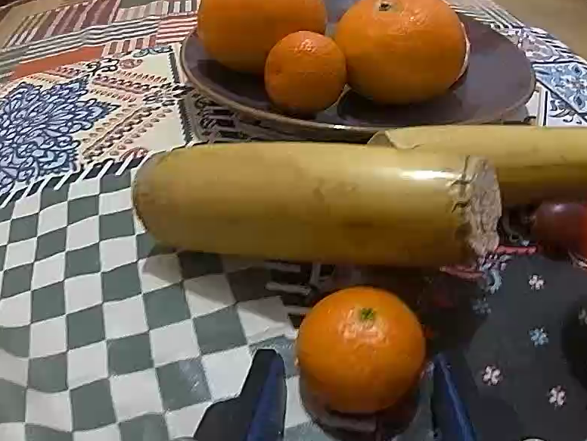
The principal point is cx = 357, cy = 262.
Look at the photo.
Question: Where would the small mandarin be in the camera's coordinate system (x right, y forward, z up)? Give x, y, z in cm.
Answer: (0.0, 11.0, -2.5)

